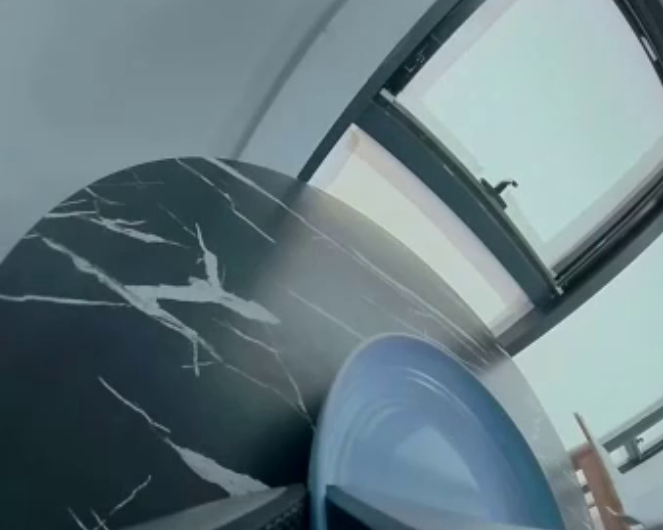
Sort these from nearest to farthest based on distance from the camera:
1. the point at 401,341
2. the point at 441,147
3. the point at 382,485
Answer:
the point at 382,485 → the point at 401,341 → the point at 441,147

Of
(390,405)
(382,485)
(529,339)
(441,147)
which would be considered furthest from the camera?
(529,339)

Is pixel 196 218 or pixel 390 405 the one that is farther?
pixel 196 218

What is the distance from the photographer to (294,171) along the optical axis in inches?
27.25

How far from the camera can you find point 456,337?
0.399 m

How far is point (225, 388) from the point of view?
116 millimetres

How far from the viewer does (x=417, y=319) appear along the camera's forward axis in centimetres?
34.2

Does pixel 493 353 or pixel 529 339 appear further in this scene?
pixel 529 339

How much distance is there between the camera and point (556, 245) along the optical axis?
909 millimetres

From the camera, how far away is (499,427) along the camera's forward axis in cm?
19.0

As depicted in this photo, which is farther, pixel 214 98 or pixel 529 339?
pixel 529 339

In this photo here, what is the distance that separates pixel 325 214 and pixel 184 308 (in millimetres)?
311

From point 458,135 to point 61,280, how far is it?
2.999 feet

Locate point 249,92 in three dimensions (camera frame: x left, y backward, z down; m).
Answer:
(0.117, -0.430, -0.265)

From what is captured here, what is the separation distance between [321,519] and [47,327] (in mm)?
128

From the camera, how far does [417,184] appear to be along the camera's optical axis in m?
0.817

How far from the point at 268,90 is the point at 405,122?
411 mm

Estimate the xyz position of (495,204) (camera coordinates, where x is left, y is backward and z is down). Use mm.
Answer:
(-458, -805, -186)

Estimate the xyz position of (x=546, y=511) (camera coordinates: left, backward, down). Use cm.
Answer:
(-16.8, -14.4, 17.0)

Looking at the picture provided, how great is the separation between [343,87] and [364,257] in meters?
0.390

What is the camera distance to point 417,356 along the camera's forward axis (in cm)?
18.5

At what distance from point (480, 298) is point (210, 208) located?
96.7 cm

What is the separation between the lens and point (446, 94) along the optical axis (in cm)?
75.2
